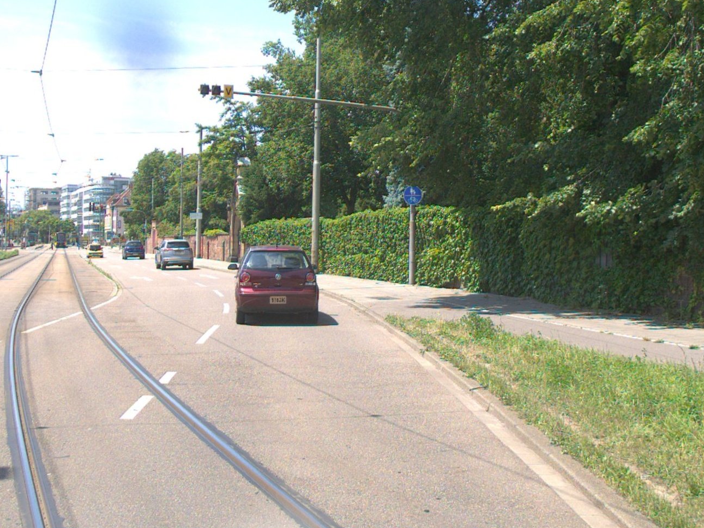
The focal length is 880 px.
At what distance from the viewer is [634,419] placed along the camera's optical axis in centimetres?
741

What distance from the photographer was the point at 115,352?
42.6ft

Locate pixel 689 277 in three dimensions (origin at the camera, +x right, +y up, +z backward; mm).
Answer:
(6279, -245, -16807)

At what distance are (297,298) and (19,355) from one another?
5450 millimetres

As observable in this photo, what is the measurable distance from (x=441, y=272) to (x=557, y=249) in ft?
22.2

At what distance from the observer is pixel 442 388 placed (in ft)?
32.8

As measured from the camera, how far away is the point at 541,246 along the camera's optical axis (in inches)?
816

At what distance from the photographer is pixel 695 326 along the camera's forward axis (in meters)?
15.4

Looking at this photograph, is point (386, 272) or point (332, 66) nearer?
point (386, 272)

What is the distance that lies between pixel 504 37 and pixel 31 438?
1262cm

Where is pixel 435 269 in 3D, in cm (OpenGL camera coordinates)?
(254, -16, -2714)

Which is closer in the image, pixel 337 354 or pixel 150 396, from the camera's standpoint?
pixel 150 396

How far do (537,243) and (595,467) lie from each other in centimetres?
1546

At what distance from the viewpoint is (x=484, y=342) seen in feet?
41.6

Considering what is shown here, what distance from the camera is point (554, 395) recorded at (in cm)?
877

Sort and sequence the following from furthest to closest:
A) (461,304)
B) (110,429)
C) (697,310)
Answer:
(461,304), (697,310), (110,429)

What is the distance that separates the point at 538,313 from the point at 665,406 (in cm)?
1066

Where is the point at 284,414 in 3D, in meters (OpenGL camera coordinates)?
(-0.64, -1.35, -8.26)

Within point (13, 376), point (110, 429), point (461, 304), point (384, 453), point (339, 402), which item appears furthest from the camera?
point (461, 304)

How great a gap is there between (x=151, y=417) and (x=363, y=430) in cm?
204

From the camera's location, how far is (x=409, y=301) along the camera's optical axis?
22.2 m

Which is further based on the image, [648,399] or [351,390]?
[351,390]

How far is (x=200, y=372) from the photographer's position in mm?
11041
